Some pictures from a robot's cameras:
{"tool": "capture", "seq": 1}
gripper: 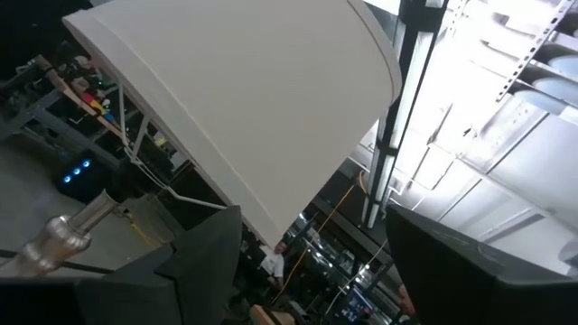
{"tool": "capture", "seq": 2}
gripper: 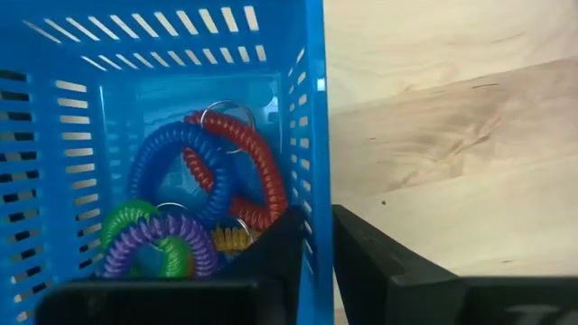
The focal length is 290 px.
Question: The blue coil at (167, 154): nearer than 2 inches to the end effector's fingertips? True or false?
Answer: false

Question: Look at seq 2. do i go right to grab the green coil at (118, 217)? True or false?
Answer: false

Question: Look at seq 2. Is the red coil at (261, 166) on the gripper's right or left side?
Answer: left

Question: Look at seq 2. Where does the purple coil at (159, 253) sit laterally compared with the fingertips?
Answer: 3.0 inches to the left

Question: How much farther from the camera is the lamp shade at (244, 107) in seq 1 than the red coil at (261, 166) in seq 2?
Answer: 2.6 inches

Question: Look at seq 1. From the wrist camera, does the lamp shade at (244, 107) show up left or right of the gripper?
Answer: left

